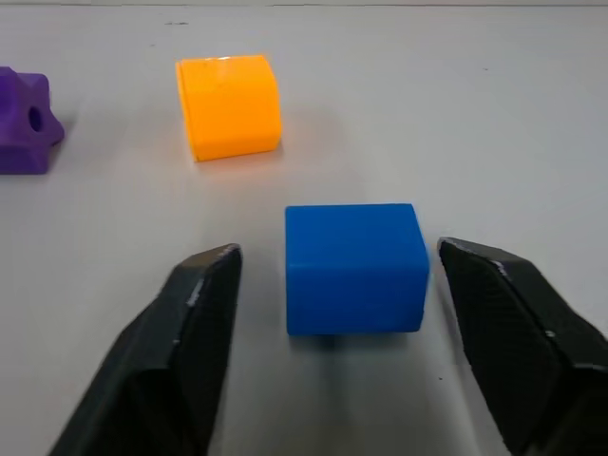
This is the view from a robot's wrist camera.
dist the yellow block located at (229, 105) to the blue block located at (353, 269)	7.7 cm.
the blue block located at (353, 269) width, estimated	3.0 cm.
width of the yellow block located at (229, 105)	3.3 cm.
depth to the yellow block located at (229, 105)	12.6 cm.
